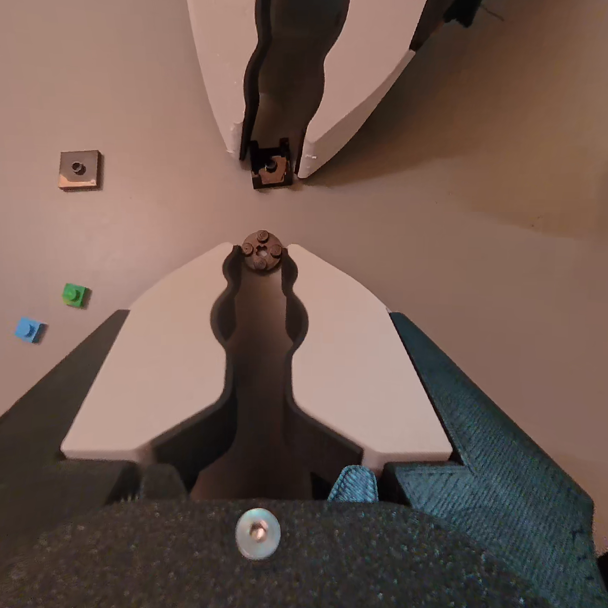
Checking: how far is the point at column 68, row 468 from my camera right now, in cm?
Roughly 5.8 cm
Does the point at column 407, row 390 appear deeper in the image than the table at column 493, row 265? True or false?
False
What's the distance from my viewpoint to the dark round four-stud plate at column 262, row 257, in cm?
Roughly 14.2 cm
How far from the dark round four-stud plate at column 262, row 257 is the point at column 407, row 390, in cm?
Roughly 8.1 cm
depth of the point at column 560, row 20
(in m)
Roughly 0.167 m
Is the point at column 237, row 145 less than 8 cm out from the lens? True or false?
False
